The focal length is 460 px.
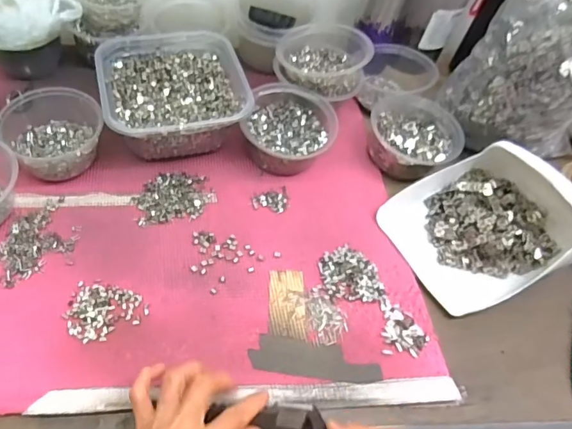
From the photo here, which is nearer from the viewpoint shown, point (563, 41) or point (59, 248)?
point (59, 248)

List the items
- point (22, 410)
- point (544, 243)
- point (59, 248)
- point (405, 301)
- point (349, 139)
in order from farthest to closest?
point (349, 139) → point (544, 243) → point (405, 301) → point (59, 248) → point (22, 410)

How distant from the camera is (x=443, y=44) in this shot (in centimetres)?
74.2

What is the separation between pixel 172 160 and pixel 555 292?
452 millimetres

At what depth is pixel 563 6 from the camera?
545 mm

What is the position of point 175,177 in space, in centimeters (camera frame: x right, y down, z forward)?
(-13.2, -4.4, 53.1)

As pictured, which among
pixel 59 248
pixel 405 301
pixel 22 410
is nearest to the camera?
pixel 22 410

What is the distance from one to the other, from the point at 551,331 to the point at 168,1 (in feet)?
2.08

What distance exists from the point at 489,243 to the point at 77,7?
1.872 feet

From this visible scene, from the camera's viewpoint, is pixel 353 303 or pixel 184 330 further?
pixel 353 303

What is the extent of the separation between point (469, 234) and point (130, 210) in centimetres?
37.7

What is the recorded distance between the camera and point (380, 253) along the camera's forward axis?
528mm

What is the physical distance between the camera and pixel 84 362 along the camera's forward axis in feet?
1.28

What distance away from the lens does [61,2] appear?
554 mm

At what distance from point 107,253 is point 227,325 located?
0.15m

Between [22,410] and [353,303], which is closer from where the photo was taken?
[22,410]

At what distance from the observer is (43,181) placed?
49.5cm

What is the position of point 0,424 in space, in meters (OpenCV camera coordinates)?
(-0.242, 0.179, 0.354)

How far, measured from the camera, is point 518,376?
48.7 cm

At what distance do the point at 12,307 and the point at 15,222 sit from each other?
100 mm

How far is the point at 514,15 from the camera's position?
55.6 centimetres

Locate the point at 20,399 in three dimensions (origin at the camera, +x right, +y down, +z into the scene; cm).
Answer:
(-22.9, 16.0, 36.4)

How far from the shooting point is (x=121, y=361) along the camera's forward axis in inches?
15.71
